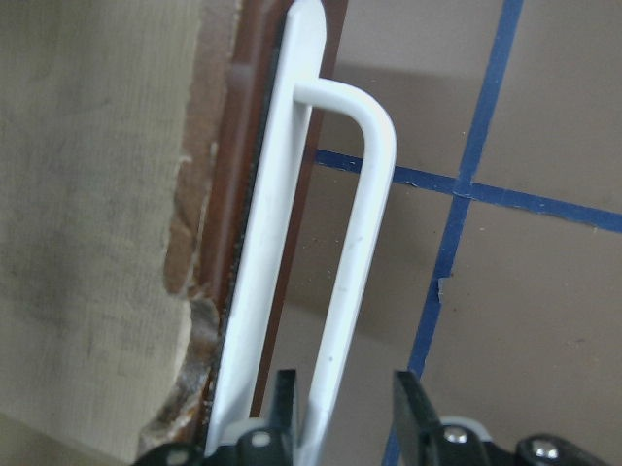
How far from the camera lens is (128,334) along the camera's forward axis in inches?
5.68

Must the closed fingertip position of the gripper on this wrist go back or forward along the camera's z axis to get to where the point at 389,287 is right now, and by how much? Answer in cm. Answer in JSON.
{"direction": "forward", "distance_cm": 12.5}

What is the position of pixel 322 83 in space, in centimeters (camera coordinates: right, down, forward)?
(0.3, -3.9, 11.5)

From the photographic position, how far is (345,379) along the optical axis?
0.990 feet

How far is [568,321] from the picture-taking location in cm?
25.2

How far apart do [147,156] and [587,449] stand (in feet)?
0.918

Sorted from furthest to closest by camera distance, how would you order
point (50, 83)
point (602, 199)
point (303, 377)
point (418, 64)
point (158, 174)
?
point (303, 377) > point (418, 64) > point (602, 199) > point (50, 83) > point (158, 174)

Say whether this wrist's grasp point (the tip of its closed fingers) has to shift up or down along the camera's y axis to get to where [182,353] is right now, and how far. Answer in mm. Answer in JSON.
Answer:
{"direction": "up", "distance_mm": 23}

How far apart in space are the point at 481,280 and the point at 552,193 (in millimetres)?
62

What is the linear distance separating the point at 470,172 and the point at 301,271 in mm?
124

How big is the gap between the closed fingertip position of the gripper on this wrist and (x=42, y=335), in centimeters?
11.4

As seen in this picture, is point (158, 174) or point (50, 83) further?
point (50, 83)

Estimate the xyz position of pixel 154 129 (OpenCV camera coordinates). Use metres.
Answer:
(-0.044, -0.030, 0.127)

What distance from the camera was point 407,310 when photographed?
0.282 metres

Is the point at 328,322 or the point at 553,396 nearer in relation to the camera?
the point at 328,322

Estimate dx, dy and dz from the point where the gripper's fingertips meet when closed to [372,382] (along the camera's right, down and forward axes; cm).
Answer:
(2.7, 3.9, 13.5)

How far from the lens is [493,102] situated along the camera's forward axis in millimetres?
253

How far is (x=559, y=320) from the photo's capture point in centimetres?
25.3

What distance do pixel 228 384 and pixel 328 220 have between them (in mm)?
175

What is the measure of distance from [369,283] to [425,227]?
50mm

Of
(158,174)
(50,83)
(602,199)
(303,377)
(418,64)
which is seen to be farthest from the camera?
(303,377)

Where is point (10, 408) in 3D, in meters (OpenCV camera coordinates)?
(-0.122, 0.070, 0.181)

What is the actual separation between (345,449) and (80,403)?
0.199 metres

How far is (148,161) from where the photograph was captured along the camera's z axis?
130 mm

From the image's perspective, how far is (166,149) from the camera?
125 mm

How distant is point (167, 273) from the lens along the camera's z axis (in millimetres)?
122

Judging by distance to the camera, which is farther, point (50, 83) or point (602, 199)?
point (602, 199)
